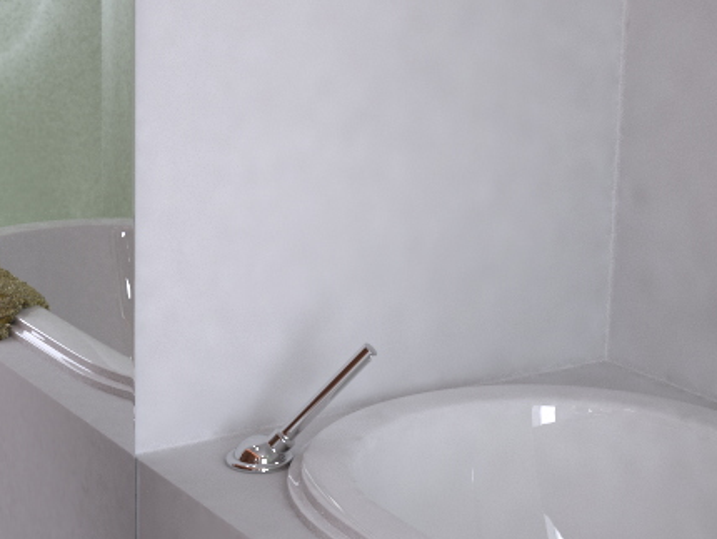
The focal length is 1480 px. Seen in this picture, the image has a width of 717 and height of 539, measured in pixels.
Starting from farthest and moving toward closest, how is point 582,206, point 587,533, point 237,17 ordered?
1. point 582,206
2. point 587,533
3. point 237,17

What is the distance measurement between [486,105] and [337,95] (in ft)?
1.08

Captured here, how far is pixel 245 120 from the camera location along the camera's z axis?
2.44 m

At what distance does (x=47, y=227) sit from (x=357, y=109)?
59cm

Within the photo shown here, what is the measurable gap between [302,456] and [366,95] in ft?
2.08

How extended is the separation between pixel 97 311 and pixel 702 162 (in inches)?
45.3

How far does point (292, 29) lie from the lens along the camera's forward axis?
2.45 metres

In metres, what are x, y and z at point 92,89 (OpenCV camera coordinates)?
(-0.40, -0.27, 2.25)

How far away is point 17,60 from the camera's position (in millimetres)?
2180

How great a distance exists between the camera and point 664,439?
260 centimetres

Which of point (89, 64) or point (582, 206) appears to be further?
point (582, 206)

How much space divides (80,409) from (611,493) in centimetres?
95

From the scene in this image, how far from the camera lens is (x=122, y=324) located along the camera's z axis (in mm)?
2367

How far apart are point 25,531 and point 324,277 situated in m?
0.65

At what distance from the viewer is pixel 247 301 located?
2514 millimetres

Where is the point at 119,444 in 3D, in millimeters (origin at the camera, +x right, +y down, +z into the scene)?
(-382, 278, 2411)

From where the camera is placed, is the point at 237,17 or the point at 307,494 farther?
the point at 237,17

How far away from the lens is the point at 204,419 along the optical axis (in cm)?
252

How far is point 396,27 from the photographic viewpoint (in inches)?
101

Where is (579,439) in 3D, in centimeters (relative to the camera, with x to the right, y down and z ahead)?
(40, 30, 267)

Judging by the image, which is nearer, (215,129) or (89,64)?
(89,64)

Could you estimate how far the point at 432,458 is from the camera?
2.60 metres

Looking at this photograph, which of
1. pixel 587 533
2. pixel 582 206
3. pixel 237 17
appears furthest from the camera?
pixel 582 206
